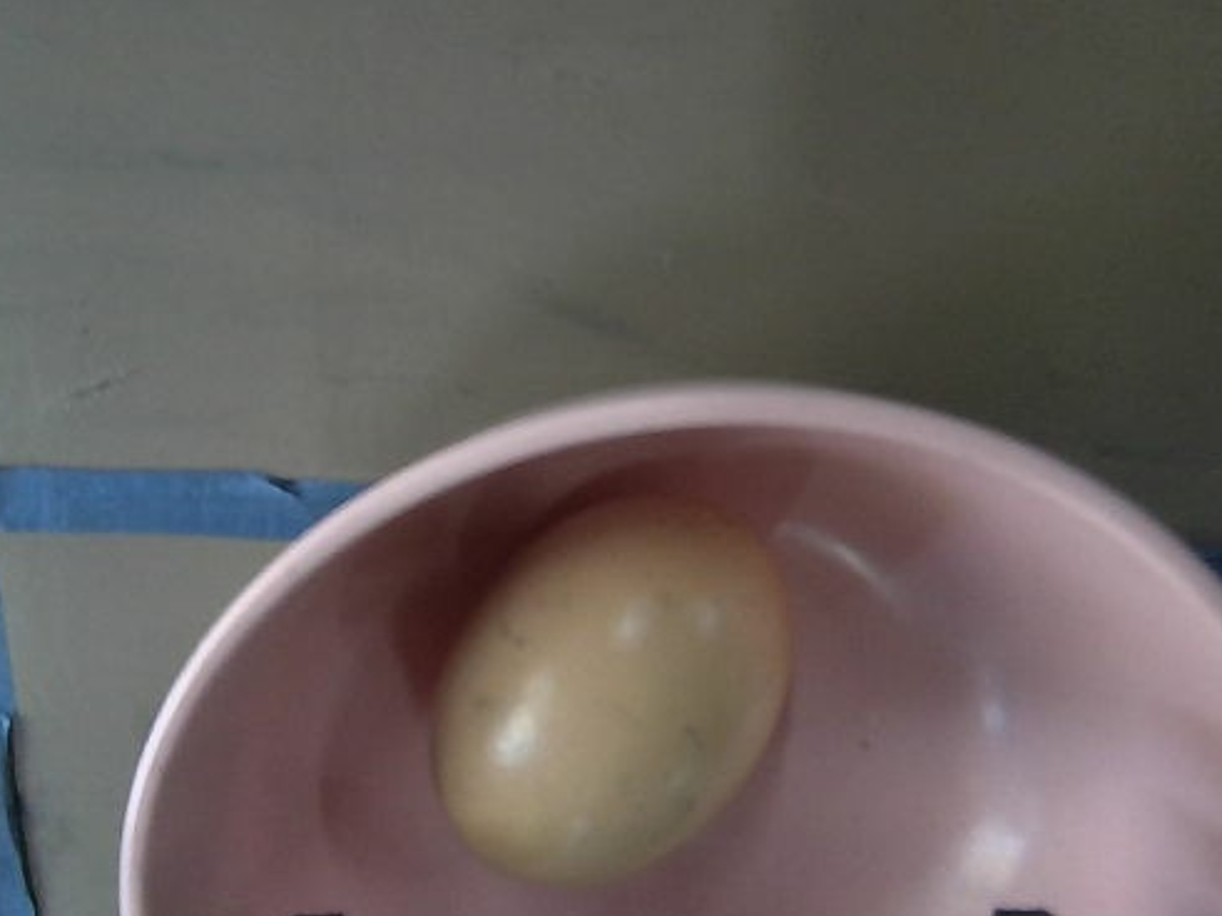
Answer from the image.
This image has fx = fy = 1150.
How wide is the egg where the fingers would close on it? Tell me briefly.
4.2 centimetres, roughly.
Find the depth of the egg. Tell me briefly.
Estimated at 14.4 centimetres.
